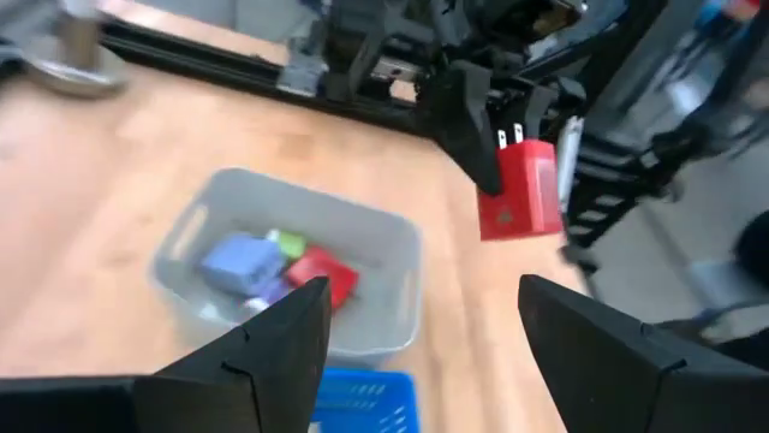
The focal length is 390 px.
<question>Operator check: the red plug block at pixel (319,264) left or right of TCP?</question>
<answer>From what I can see, left.</answer>
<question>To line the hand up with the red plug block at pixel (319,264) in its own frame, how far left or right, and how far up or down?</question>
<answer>Shift 7.5cm left and 10.7cm down.</answer>
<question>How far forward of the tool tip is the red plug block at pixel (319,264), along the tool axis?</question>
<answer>About 23.2cm.</answer>
